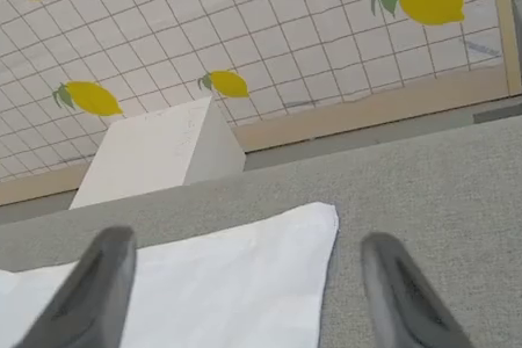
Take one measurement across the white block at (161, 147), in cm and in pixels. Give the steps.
Physical span ≈ 25.7 cm
Edge pixels: (90, 163), (232, 133)
Apparent span = √((232 - 90)² + (163 - 133)²) = 145 px
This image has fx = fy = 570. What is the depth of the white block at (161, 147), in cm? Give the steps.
Depth = focal length · physical span / apparent span = 570 · 25.7 / 145 = 101.0 cm
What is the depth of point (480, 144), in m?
0.362
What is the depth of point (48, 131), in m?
1.140
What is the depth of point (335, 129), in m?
0.996
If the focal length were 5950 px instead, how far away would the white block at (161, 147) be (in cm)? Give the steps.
Depth = focal length · physical span / apparent span = 5950 · 25.7 / 145 = 1054.6 cm
